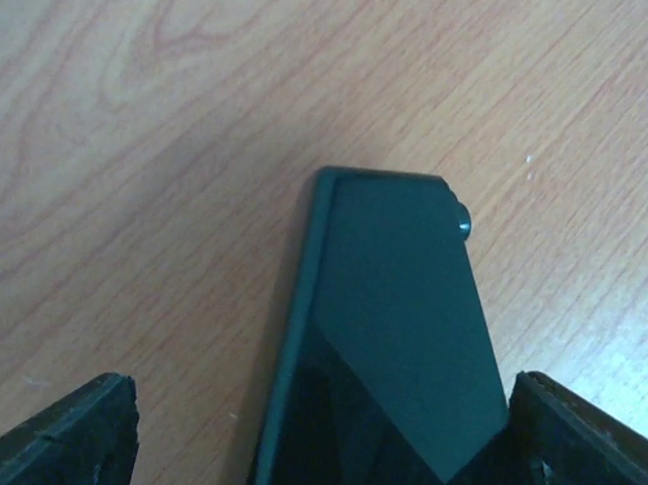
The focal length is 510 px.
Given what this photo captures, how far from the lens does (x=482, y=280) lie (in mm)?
131

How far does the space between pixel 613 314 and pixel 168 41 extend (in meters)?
0.14

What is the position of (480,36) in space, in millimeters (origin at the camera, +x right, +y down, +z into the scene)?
(41, -54, 131)

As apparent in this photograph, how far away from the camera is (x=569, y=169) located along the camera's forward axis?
0.13 metres

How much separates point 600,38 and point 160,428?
0.502 feet

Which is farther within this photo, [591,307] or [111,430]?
[591,307]

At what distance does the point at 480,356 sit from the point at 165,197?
0.272 ft

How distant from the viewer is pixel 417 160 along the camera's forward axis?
0.427 ft

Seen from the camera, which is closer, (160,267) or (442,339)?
(442,339)

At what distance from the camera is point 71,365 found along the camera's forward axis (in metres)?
0.13

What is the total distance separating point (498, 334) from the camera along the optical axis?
0.430 feet

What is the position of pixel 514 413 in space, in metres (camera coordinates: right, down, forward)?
(0.034, 0.031, 0.092)

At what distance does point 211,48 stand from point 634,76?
11.2cm

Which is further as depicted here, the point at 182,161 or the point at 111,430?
the point at 182,161

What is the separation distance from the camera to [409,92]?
0.427ft

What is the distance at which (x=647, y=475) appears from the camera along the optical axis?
0.06 metres

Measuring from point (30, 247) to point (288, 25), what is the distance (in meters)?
0.09

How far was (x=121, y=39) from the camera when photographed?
126 mm

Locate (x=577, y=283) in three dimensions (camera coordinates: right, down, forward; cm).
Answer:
(6.6, 1.0, 13.2)

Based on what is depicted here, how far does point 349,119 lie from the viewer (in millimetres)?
129
